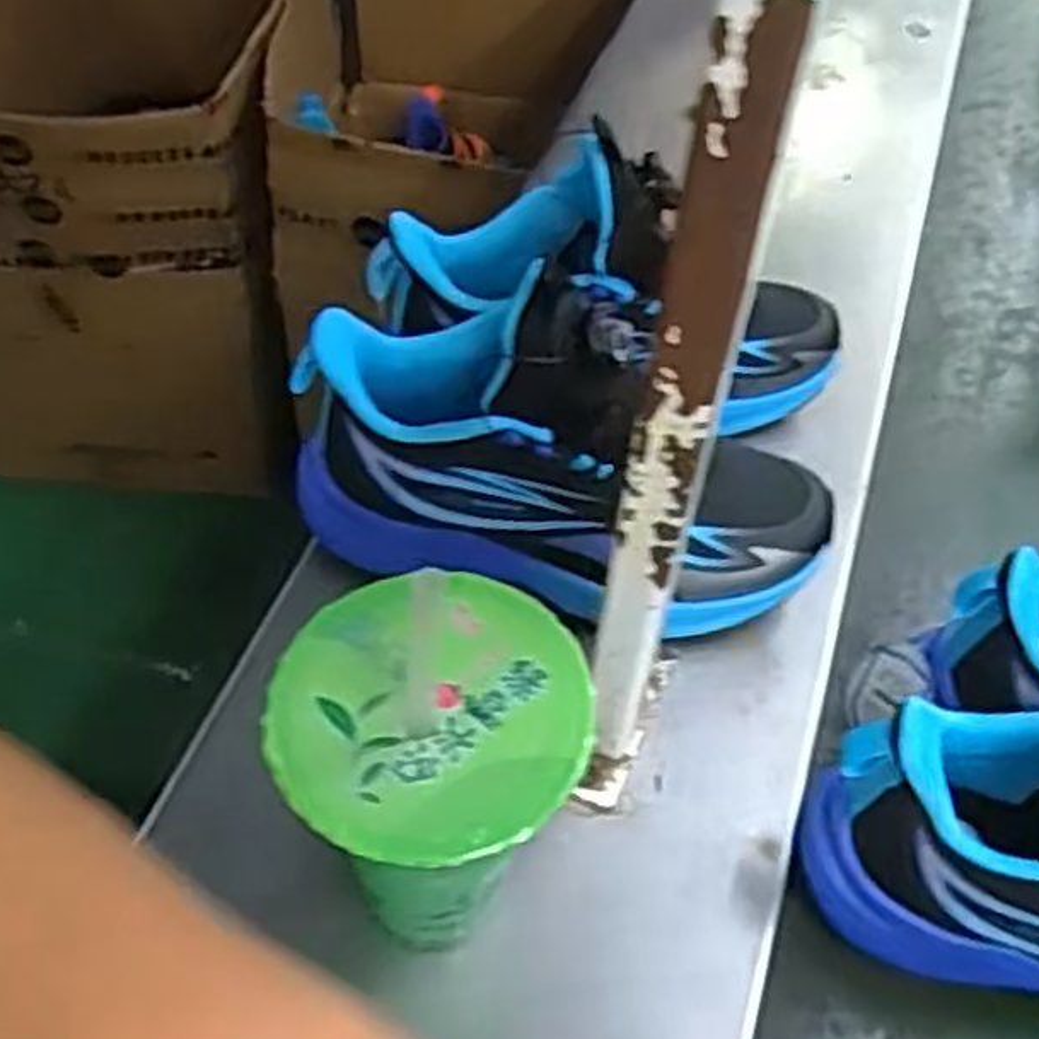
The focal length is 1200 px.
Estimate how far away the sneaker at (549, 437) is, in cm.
49.4
